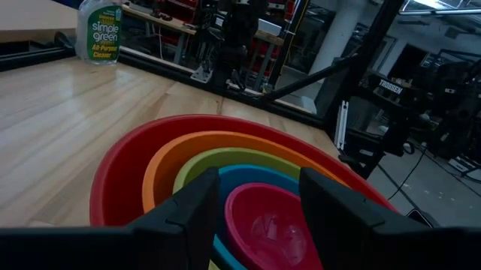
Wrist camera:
Q: How much up-down offset separates the red bowl at (271, 244) from the TCP's approach line in the tool frame in cm? Number only. Count down as positive.
A: 12.6
Q: Exercise: find the lateral displacement from the fingertips to the red bowl at (271, 244). (Unit: cm) Number only. Count right as positive.
A: 1.9
Q: Is the gripper currently to the right of the blue bowl at (237, 175), so that it must move left?
A: Yes.
Q: How much does the wrist need to advance for the fingertips to be even with the red bowl at (271, 244) in cm? Number only.
A: 9.3
Q: Tell me how much farther the gripper must advance to line up with the orange bowl at (186, 146). (Unit: cm) Number only.
A: 12.4
